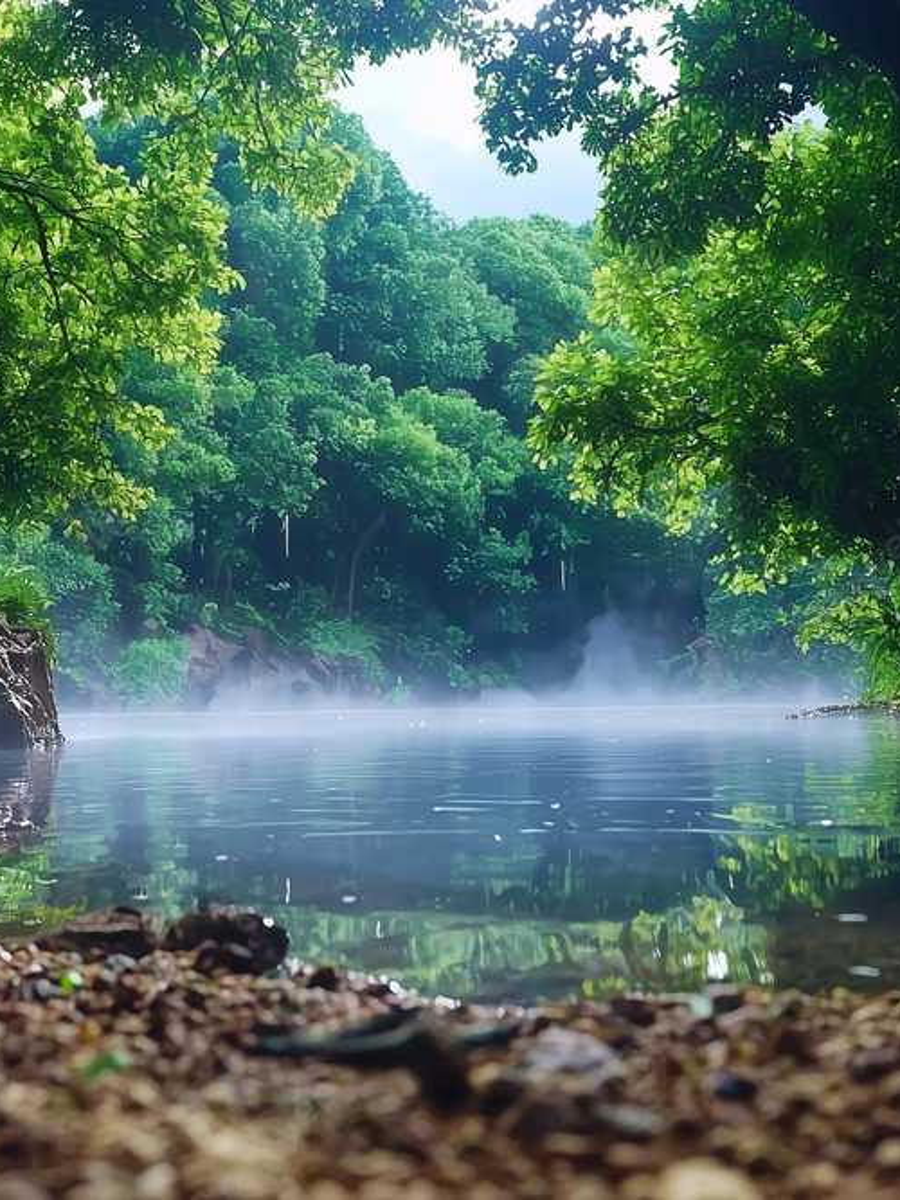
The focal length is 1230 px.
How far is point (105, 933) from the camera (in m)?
2.830
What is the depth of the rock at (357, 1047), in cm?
173.9
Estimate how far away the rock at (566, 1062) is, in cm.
173.5
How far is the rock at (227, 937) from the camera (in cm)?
274.2
